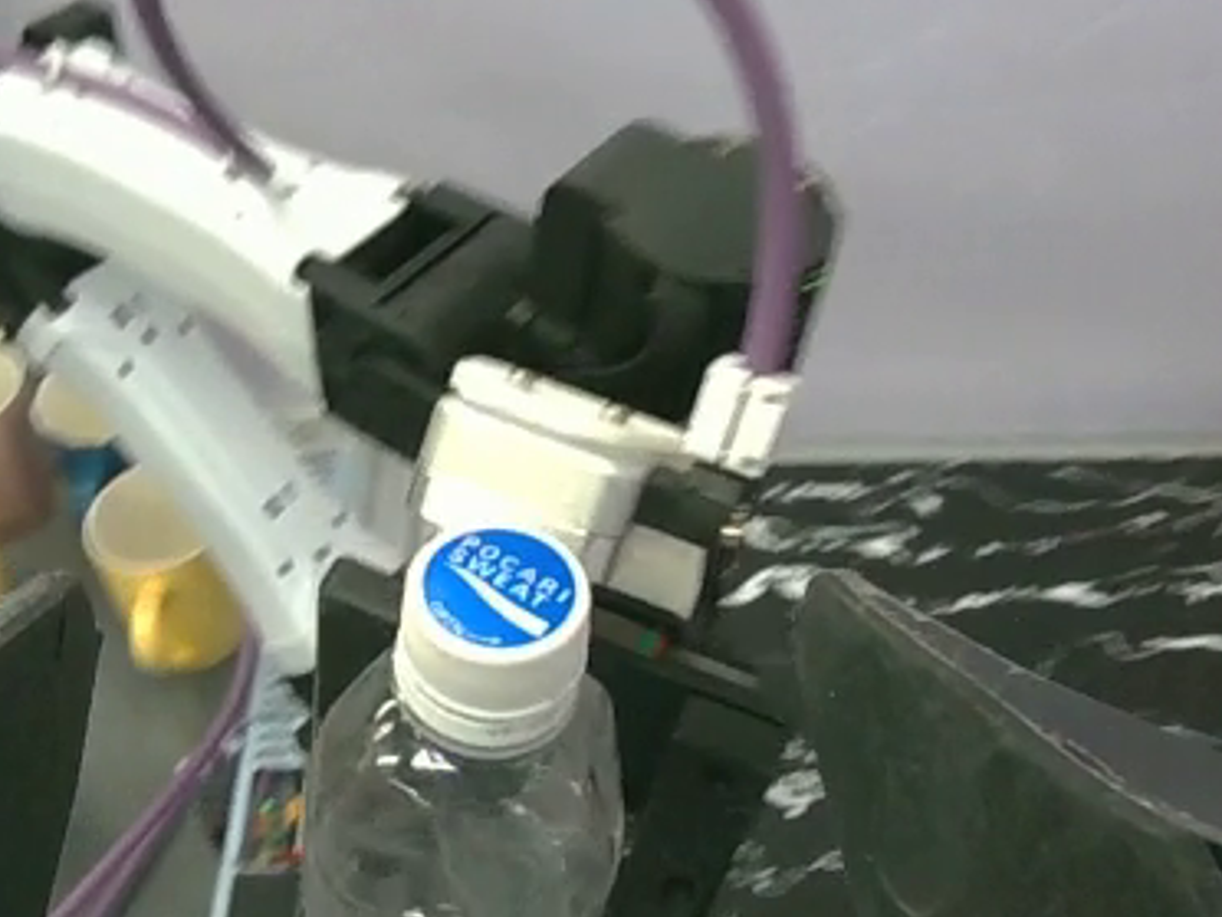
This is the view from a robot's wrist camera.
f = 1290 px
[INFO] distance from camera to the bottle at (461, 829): 0.211 m
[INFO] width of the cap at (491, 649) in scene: 0.029 m
